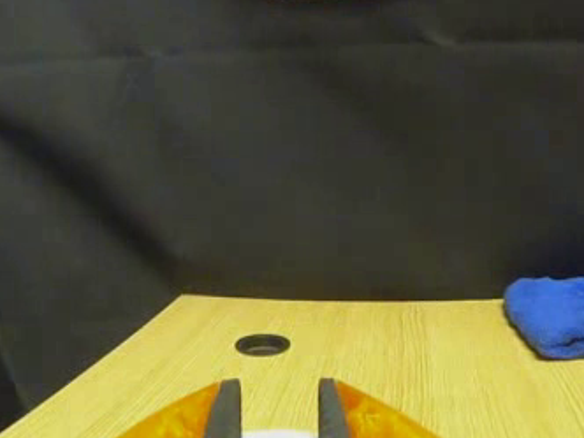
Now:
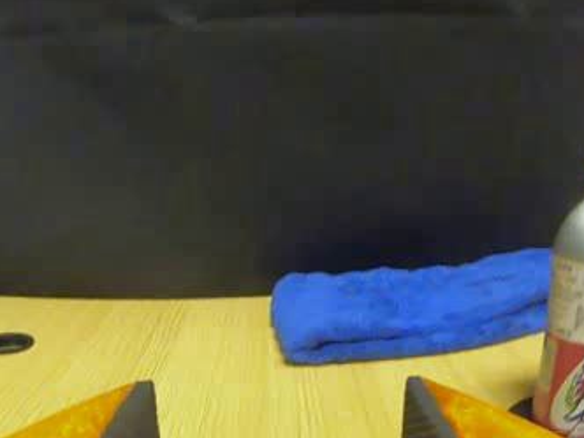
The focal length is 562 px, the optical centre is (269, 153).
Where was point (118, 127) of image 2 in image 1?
[378, 139]
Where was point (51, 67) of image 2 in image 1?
[314, 79]
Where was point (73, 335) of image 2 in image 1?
[325, 335]
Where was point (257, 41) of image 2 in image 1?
[513, 62]
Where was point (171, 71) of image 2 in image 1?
[432, 87]
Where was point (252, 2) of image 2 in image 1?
[508, 26]
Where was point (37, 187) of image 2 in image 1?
[290, 194]
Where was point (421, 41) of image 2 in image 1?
out of view
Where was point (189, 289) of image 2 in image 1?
[425, 293]
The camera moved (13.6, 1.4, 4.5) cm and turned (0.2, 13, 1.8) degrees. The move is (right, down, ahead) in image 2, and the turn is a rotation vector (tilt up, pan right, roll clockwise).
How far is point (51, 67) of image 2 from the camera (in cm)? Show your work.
Same point in image 1: (314, 79)
Lens distortion: too large to triangulate
Estimated depth ≈ 54.3 cm
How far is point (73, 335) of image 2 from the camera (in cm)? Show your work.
Same point in image 1: (325, 335)
Lens distortion: too large to triangulate
Estimated depth ≈ 51.6 cm
